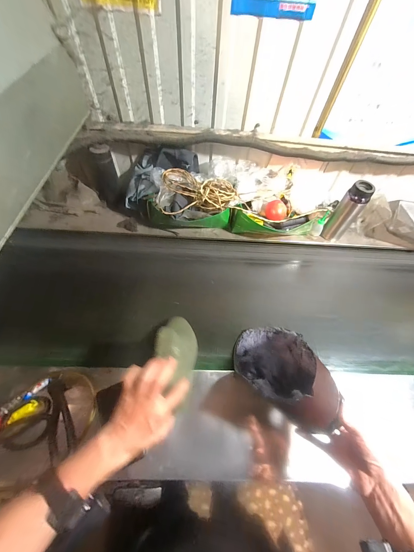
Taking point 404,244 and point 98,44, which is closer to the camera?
point 98,44

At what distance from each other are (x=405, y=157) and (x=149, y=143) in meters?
0.89

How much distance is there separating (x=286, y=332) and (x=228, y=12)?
2.597 feet

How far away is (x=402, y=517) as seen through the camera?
12.92 inches

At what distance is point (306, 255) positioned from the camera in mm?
947

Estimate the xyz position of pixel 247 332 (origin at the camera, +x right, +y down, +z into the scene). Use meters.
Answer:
(0.123, 0.172, 0.689)

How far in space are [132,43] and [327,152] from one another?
65.7 centimetres

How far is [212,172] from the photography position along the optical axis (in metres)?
0.82

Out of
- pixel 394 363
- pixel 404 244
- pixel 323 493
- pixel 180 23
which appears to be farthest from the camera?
pixel 323 493

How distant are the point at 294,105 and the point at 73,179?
0.86 metres

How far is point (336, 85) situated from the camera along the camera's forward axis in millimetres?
648

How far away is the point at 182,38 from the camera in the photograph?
56.6 cm

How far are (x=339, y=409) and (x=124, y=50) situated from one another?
992 millimetres

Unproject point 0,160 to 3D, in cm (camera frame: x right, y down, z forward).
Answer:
(-28.3, -15.8, 30.7)

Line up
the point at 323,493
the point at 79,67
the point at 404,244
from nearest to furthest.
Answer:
the point at 79,67, the point at 404,244, the point at 323,493

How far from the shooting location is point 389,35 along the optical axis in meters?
0.57

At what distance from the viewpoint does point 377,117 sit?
0.70 metres

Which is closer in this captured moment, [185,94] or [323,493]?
[185,94]

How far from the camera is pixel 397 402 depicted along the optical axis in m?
0.64

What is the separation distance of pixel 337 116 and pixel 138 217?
30.48 inches

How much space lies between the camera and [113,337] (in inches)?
29.36

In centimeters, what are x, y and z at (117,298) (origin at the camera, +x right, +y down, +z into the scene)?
(-29.6, 7.5, 74.5)

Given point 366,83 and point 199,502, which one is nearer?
point 366,83
